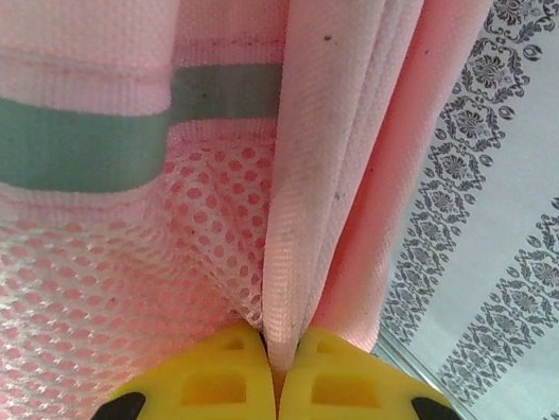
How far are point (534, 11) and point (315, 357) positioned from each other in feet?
1.159

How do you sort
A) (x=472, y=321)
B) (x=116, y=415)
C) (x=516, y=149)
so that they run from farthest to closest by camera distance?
(x=472, y=321), (x=516, y=149), (x=116, y=415)

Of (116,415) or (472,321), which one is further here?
(472,321)

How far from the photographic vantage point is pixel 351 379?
72 millimetres

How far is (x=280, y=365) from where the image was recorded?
7.3 cm

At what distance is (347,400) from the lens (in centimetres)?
7.3

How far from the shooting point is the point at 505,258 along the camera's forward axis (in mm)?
472

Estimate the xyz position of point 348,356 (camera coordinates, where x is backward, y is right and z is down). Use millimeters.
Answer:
(-77, 13, 27)

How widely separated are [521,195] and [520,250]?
72mm

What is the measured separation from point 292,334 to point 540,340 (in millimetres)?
534

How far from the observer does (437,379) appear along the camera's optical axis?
2.459 feet

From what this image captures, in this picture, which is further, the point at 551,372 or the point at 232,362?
the point at 551,372

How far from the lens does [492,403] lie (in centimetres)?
64.3

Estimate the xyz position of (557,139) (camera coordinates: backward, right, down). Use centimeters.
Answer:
(-35.3, 23.7, -6.0)

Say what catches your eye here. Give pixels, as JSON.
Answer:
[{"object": "mesh pocket", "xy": [81, 300]}]

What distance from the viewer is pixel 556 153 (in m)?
0.361

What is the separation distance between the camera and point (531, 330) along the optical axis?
49.8 centimetres

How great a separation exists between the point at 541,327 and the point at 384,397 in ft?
1.695
